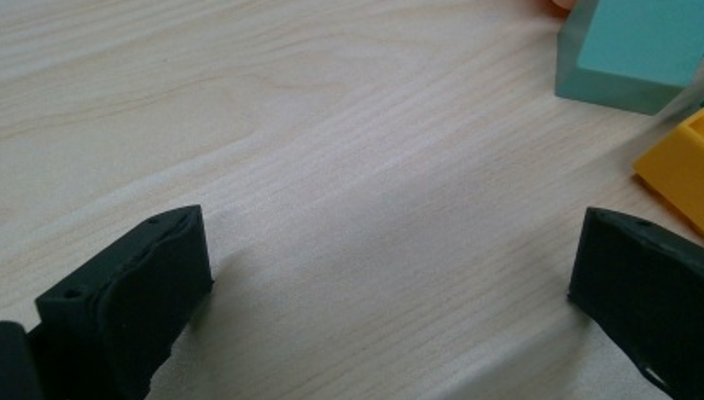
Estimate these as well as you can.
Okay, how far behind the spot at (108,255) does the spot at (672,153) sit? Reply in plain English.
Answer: The gap is 29 mm.
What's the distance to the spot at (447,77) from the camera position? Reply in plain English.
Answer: Its depth is about 127 mm.
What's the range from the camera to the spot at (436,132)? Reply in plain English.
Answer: Around 117 mm.
